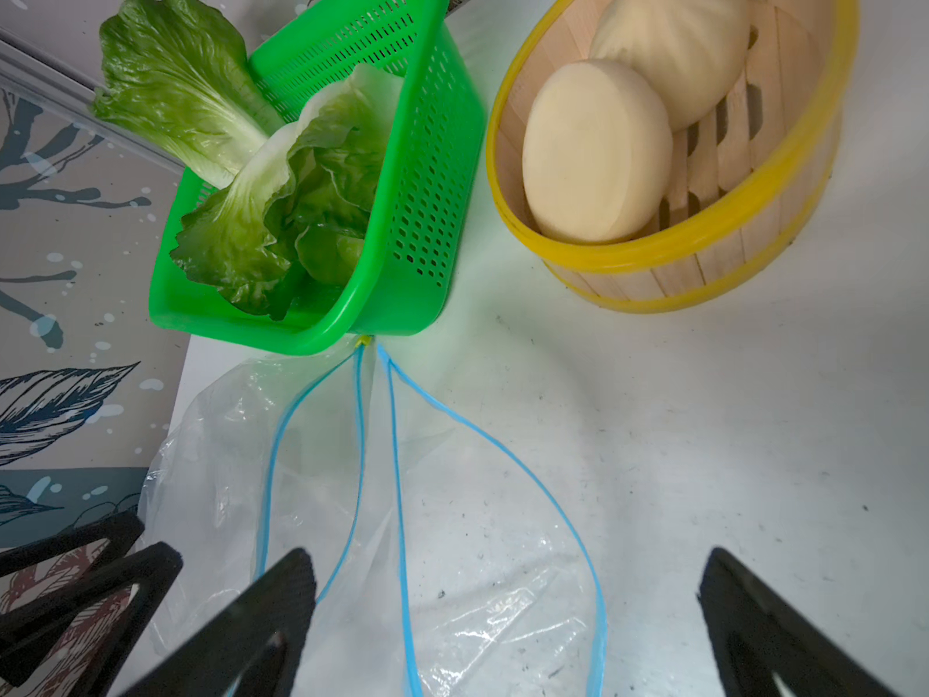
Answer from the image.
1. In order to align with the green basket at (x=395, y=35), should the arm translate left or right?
From what I can see, left.
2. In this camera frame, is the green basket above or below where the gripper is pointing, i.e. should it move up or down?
Move the hand up.
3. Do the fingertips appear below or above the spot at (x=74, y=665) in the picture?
In the picture, the fingertips are above the spot at (x=74, y=665).
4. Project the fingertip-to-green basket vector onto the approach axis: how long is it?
Around 33.1 centimeters to go.
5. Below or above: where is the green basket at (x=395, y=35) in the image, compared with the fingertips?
The green basket at (x=395, y=35) appears above the fingertips in the image.
